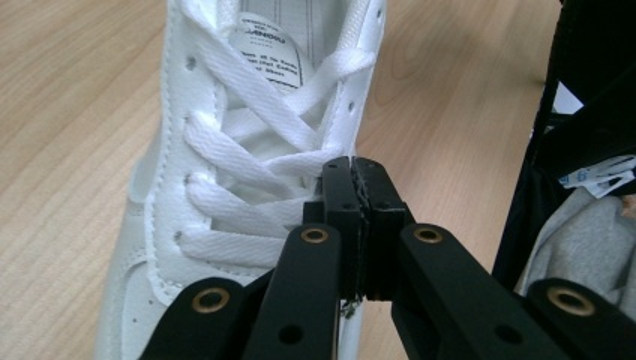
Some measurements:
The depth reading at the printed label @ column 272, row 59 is 13.4 centimeters.
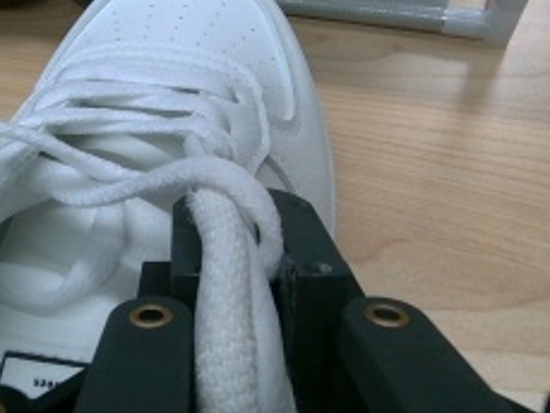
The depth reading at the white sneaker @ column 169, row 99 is 12.4 centimeters.
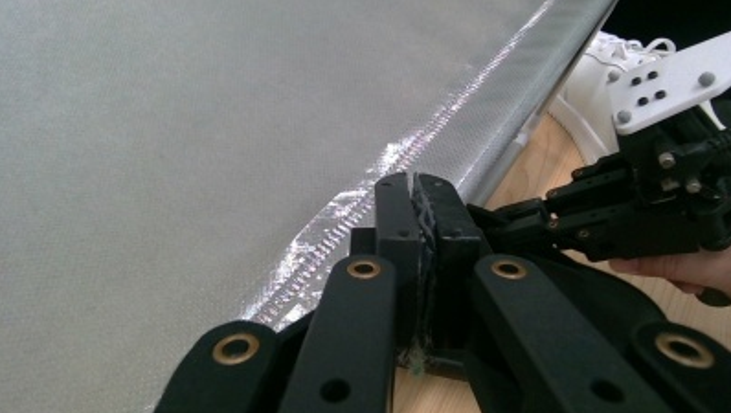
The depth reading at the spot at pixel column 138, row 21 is 16.6 centimeters.
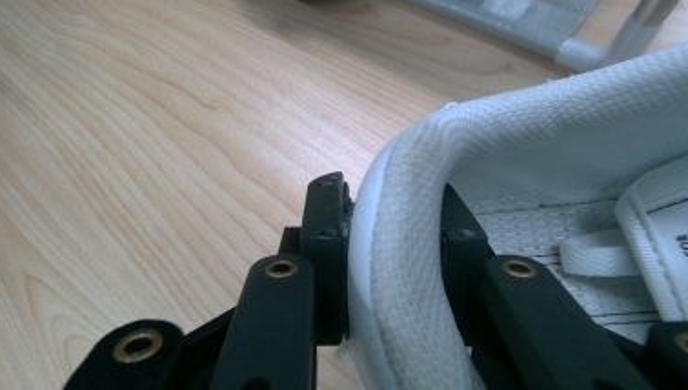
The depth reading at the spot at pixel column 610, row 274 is 11.6 centimeters.
